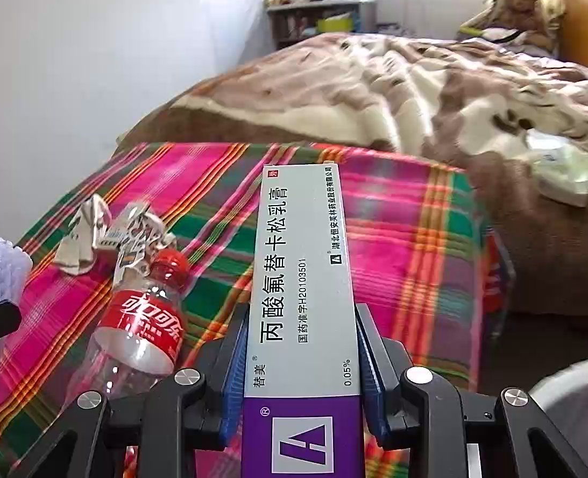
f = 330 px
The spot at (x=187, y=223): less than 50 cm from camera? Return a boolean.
True
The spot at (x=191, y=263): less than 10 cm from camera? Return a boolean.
False
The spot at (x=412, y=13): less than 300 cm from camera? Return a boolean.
True
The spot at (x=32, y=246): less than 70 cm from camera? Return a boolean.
True
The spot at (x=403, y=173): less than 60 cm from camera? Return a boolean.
True
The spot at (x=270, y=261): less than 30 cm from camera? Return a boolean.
True
